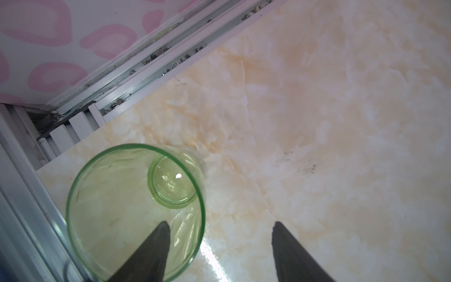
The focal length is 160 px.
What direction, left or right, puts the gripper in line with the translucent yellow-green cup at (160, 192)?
Confirmed: left.
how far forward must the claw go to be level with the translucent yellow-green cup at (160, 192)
Close to 72 mm.
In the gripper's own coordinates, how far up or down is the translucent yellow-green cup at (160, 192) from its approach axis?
Move 41 mm down.
